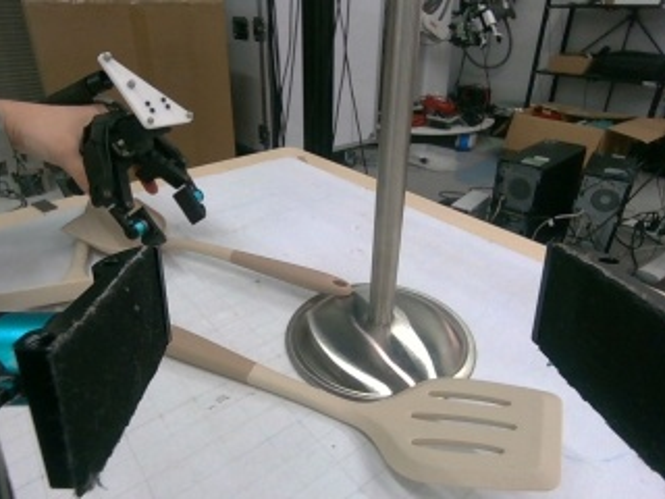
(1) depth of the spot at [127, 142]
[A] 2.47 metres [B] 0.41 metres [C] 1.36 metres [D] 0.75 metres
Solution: [B]
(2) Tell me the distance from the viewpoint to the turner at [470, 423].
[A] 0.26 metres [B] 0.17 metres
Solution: [A]
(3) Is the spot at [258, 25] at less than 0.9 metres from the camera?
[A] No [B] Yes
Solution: [A]
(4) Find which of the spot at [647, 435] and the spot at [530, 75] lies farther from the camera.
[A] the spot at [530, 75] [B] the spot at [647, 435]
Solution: [A]
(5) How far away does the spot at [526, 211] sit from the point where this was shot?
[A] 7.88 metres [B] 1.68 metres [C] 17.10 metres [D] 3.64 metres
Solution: [B]
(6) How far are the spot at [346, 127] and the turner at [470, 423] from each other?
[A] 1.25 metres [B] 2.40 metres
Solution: [B]
